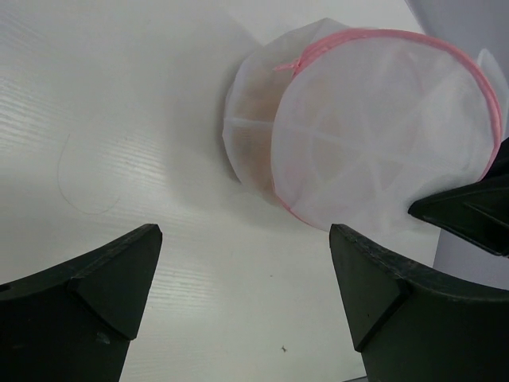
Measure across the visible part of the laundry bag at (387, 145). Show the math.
True size ≈ 14.8 cm
Opposite edges: (382, 234), (394, 30)
Size in the image = √((394 - 382)² + (234 - 30)²) = 204 px
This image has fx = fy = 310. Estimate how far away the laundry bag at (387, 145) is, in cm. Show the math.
Distance = focal length · true size / size in the image = 310 · 14.8 / 204 = 22.5 cm
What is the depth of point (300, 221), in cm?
43.1
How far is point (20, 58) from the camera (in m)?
0.214
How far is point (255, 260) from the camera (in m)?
0.384
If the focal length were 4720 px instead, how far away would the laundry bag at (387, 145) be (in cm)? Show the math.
Distance = focal length · true size / size in the image = 4720 · 14.8 / 204 = 342.4 cm
